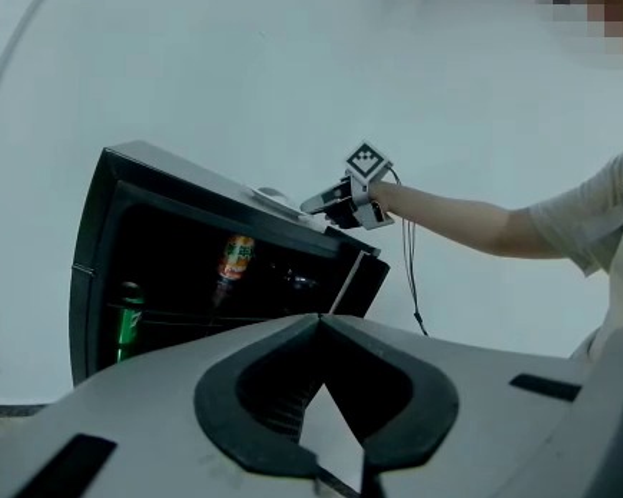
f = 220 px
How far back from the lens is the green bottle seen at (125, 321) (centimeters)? 33.1cm.
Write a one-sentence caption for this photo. A person wearing a device on their hand reaches toward an open, dark-interior appliance with drinks inside.
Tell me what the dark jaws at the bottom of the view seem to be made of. They seem to be made of black plastic or rubber.
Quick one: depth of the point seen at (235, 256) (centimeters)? 40.1cm.
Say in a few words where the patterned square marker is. on top of the hand-worn device
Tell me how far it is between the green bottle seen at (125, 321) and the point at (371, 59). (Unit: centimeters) 121.0cm.
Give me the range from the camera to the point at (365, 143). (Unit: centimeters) 36.1cm.
